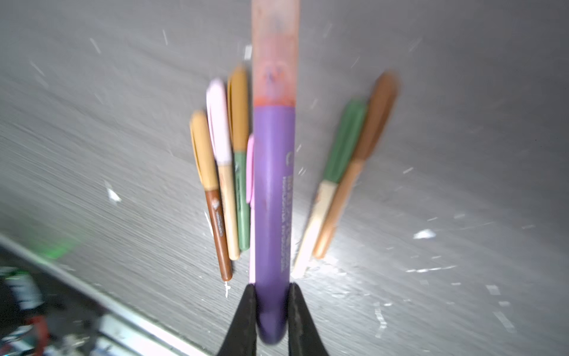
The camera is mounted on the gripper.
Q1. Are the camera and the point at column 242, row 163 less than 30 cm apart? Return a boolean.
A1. True

